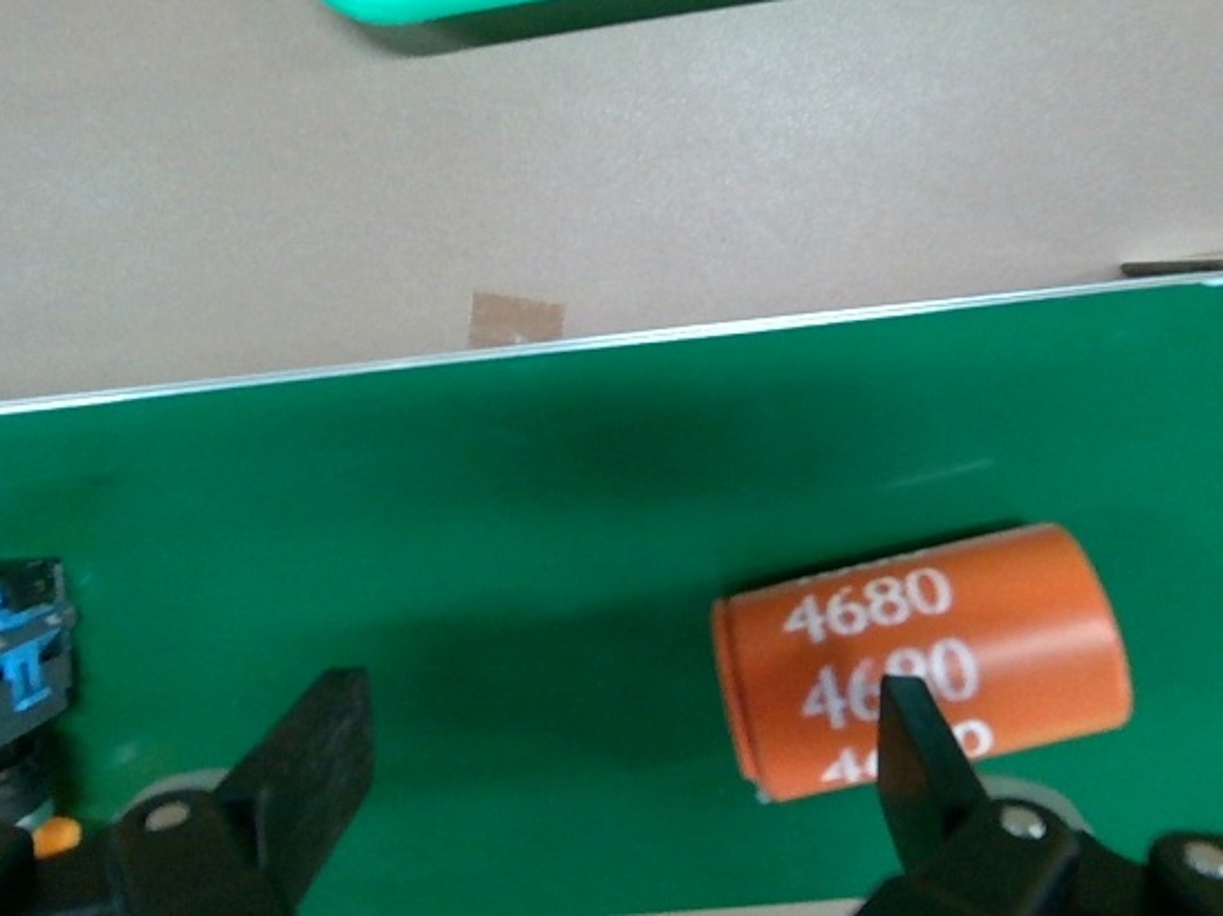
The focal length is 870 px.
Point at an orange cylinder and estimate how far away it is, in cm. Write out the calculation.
Pixel: (1000, 619)
Endpoints: (727, 704), (1114, 618)
Size in the image = sqrt((1114 - 727)^2 + (704 - 618)^2) = 396 px
Physical size: about 8.3 cm
Distance from the camera = focal length * physical size / size in the image = 870 * 8.3 / 396 = 18.2 cm
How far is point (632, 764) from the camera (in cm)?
21.7
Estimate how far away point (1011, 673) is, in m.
0.18
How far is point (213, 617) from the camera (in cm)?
21.5
